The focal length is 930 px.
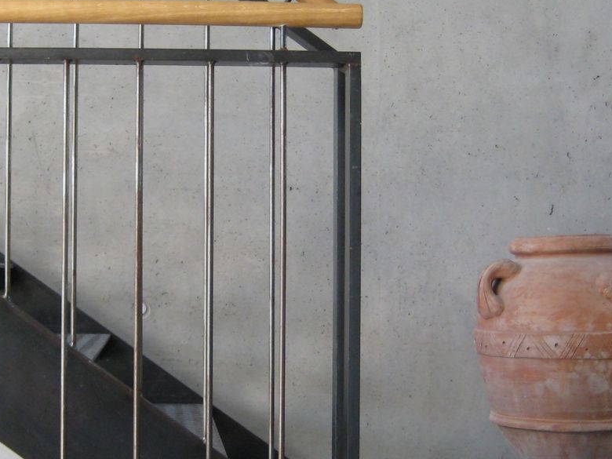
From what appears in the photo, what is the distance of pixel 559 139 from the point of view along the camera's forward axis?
3683 mm

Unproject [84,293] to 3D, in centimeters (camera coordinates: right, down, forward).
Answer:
(-81, 23, 336)

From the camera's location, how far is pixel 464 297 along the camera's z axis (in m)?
3.60

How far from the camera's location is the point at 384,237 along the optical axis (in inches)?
140

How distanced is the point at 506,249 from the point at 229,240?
3.47 ft

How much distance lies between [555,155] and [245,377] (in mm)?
1448

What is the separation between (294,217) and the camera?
3473 mm

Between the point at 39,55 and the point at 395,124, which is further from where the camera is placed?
the point at 395,124

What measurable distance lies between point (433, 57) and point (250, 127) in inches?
29.6

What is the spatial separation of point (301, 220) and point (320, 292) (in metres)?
0.28

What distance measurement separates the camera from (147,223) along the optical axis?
3381 millimetres

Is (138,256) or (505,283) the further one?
(505,283)

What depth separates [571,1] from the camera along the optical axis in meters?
3.71

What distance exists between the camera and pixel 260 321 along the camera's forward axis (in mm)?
3442

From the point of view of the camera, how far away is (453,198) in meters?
3.61

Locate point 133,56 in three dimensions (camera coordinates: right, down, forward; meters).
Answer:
(-0.33, -0.34, 1.80)

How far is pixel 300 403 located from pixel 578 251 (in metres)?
1.11

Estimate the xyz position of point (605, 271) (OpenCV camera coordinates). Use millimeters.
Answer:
(955, 136, 3103)

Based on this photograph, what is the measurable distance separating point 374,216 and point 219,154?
2.07 ft

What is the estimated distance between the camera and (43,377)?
1.96 m

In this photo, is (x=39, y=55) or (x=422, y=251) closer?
(x=39, y=55)
